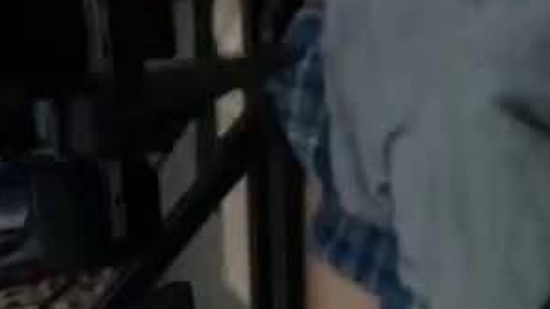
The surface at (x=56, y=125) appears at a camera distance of 23 cm.
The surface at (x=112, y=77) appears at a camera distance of 24 cm.
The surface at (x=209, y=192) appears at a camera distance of 45 cm.
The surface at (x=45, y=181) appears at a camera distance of 23 cm.
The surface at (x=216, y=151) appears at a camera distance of 45 cm.
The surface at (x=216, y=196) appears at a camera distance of 45 cm.
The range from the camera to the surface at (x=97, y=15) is 23 cm.
